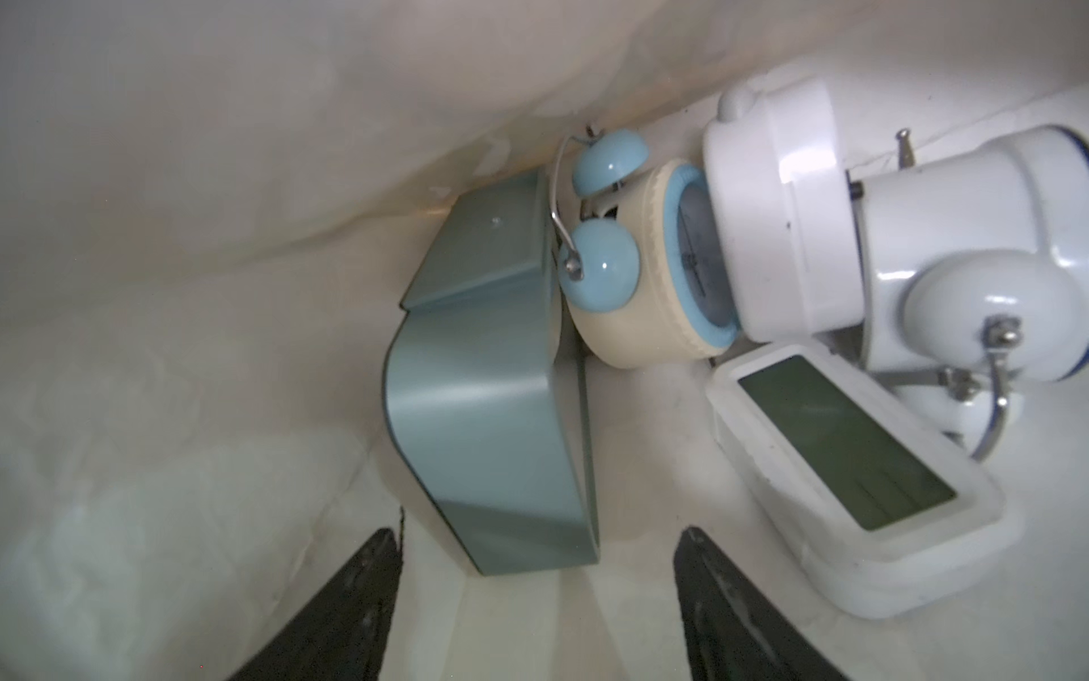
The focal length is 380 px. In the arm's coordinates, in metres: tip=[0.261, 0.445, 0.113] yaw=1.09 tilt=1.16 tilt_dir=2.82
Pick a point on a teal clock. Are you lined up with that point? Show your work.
Teal clock: pixel (489, 412)
Spot straight below the gripper: (591, 586)
Gap right in the image ~ -0.004 m
Gap up in the image ~ 0.025 m
Image right, in the arm's axes = (cos(yaw), sin(yaw)) = (cos(1.09), sin(1.09)) = (0.462, 0.887)
Image up, in the arm's axes = (-sin(yaw), cos(yaw)) = (-0.887, 0.462)
Move = gap right * image right + gap up * image up = -0.004 * (0.462, 0.887) + 0.025 * (-0.887, 0.462) = (-0.024, 0.008) m
New position = tip + move = (0.261, 0.445) + (-0.024, 0.008) = (0.237, 0.453) m
Length of the move = sqrt((-0.024)**2 + 0.008**2) = 0.025 m
Lined up (within 0.02 m)? 0.025 >= 0.02, so no
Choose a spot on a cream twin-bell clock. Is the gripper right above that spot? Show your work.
Cream twin-bell clock: pixel (642, 306)
Spot straight below the gripper: (591, 586)
Gap right in the image ~ 0.035 m
Gap up in the image ~ 0.084 m
Image right, in the arm's axes = (cos(yaw), sin(yaw)) = (cos(1.09), sin(1.09)) = (0.462, 0.887)
Image up, in the arm's axes = (-sin(yaw), cos(yaw)) = (-0.887, 0.462)
Move = gap right * image right + gap up * image up = 0.035 * (0.462, 0.887) + 0.084 * (-0.887, 0.462) = (-0.058, 0.070) m
New position = tip + move = (0.261, 0.445) + (-0.058, 0.070) = (0.203, 0.515) m
Length of the move = sqrt((-0.058)**2 + 0.070**2) = 0.091 m
Lined up (within 0.02 m)? 0.091 >= 0.02, so no
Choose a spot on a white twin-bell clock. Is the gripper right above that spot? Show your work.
White twin-bell clock: pixel (920, 247)
Spot straight below the gripper: (591, 586)
Gap right in the image ~ 0.125 m
Gap up in the image ~ 0.082 m
Image right, in the arm's axes = (cos(yaw), sin(yaw)) = (cos(1.09), sin(1.09)) = (0.462, 0.887)
Image up, in the arm's axes = (-sin(yaw), cos(yaw)) = (-0.887, 0.462)
Move = gap right * image right + gap up * image up = 0.125 * (0.462, 0.887) + 0.082 * (-0.887, 0.462) = (-0.015, 0.149) m
New position = tip + move = (0.261, 0.445) + (-0.015, 0.149) = (0.246, 0.594) m
Length of the move = sqrt((-0.015)**2 + 0.149**2) = 0.150 m
Lined up (within 0.02 m)? 0.150 >= 0.02, so no
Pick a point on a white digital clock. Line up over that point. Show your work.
White digital clock: pixel (843, 465)
Spot straight below the gripper: (591, 586)
Gap right in the image ~ 0.086 m
Gap up in the image ~ 0.028 m
Image right, in the arm's axes = (cos(yaw), sin(yaw)) = (cos(1.09), sin(1.09)) = (0.462, 0.887)
Image up, in the arm's axes = (-sin(yaw), cos(yaw)) = (-0.887, 0.462)
Move = gap right * image right + gap up * image up = 0.086 * (0.462, 0.887) + 0.028 * (-0.887, 0.462) = (0.015, 0.089) m
New position = tip + move = (0.261, 0.445) + (0.015, 0.089) = (0.276, 0.534) m
Length of the move = sqrt(0.015**2 + 0.089**2) = 0.090 m
Lined up before moving (within 0.02 m)? 0.090 >= 0.02, so no
